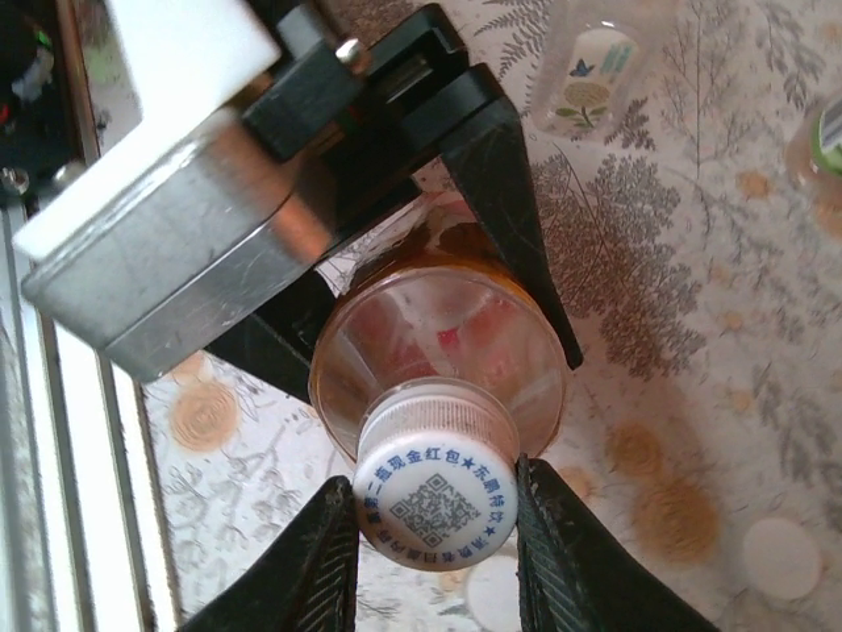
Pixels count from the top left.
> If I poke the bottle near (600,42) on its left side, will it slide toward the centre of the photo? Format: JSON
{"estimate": "no"}
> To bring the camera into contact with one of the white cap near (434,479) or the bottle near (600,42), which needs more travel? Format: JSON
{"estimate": "the bottle"}
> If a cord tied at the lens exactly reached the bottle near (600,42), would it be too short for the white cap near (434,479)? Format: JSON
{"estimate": "no"}
